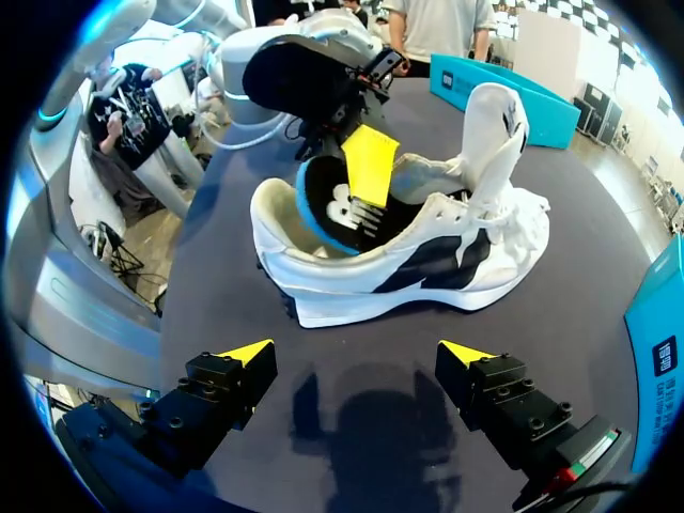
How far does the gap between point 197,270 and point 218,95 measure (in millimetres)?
4037

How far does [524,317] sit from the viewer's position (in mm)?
179

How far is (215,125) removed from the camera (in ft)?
9.20

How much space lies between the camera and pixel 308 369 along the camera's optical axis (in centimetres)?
18.0

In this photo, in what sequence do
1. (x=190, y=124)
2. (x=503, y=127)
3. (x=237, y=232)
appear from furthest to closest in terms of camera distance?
1. (x=190, y=124)
2. (x=237, y=232)
3. (x=503, y=127)

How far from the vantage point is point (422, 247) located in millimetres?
135

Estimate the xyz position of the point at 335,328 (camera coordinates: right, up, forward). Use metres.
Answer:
(-0.020, -0.060, 0.197)

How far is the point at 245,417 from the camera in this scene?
7.0cm

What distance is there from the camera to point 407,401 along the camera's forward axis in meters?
0.16

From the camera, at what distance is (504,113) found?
0.09 meters

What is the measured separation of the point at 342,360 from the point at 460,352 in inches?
4.49

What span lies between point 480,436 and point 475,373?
13.3cm

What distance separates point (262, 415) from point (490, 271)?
9.28 inches

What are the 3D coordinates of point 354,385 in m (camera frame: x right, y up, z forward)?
(-0.002, -0.103, 0.170)

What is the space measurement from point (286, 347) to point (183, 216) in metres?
1.56

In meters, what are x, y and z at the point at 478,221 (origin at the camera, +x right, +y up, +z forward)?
(0.081, 0.027, 0.132)

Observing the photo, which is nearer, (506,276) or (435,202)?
(435,202)

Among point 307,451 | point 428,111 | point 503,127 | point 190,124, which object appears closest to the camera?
point 503,127

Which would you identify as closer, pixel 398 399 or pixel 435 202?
pixel 435 202

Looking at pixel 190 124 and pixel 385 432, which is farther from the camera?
pixel 190 124

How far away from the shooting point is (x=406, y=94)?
51.7 centimetres

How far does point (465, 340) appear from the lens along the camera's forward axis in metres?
0.18

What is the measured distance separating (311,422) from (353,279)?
13.1cm
